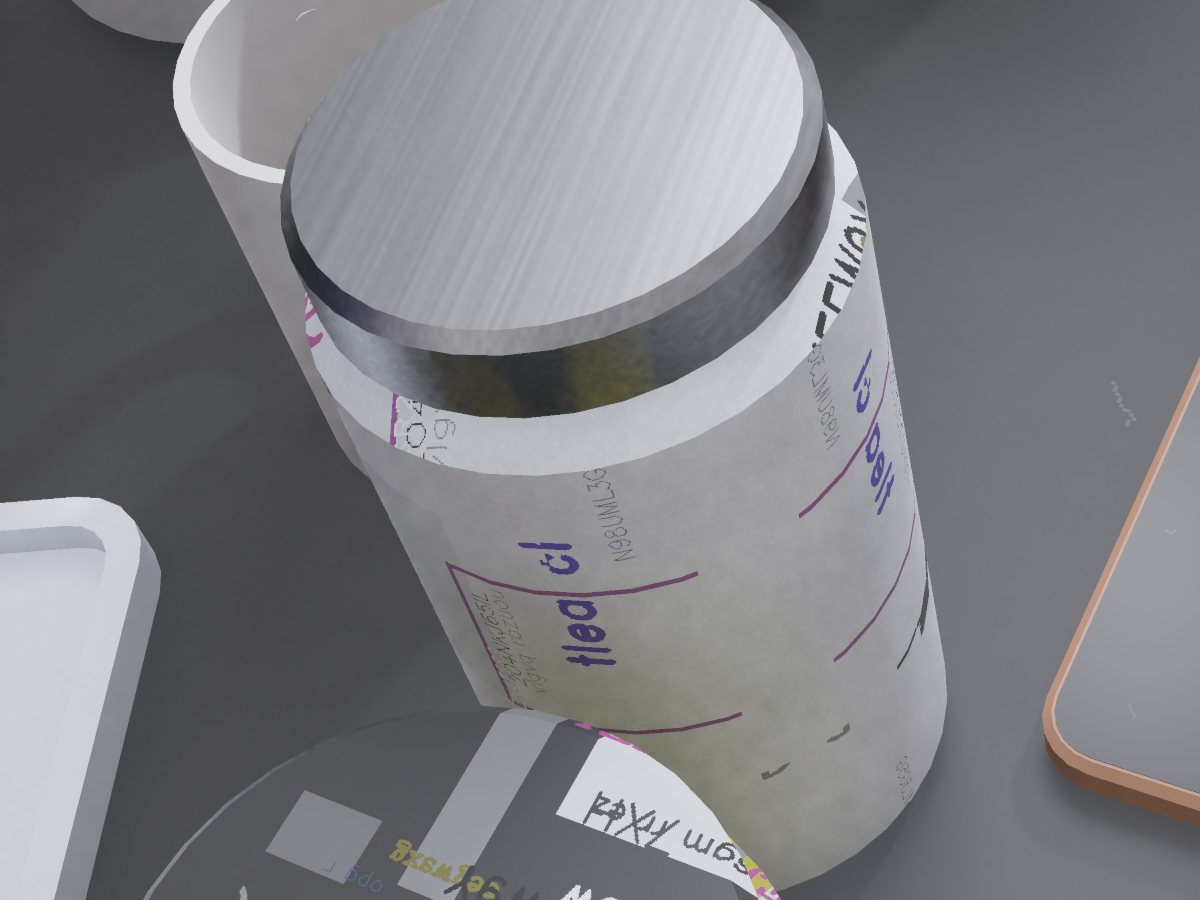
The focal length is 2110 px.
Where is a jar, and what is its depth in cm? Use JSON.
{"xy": [634, 394], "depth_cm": 24.0}
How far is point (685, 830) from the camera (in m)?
0.234
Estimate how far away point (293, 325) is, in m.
0.372
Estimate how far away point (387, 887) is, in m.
0.237
